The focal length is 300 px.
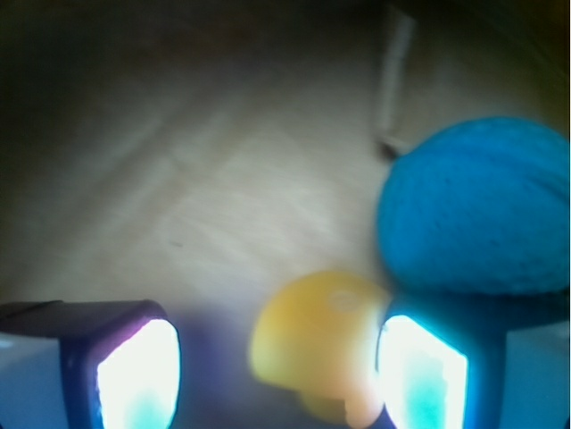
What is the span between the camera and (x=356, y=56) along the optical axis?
8.4cm
